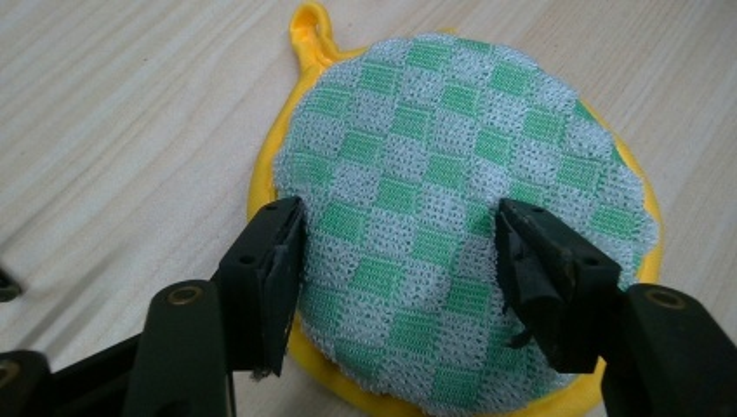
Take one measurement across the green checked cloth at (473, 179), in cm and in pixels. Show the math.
True size ≈ 10.1 cm
Edges: (350, 375), (542, 71)
Size in pixels = sqrt((542 - 350)^2 + (375 - 71)^2) = 360 px
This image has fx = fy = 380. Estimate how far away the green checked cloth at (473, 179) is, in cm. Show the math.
Depth = focal length * true size / size in pixels = 380 * 10.1 / 360 = 10.7 cm
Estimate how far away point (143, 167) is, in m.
0.128
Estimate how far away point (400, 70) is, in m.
0.111
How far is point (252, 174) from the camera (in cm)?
11.8
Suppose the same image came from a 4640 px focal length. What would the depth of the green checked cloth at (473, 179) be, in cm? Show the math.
Depth = focal length * true size / size in pixels = 4640 * 10.1 / 360 = 130.2 cm
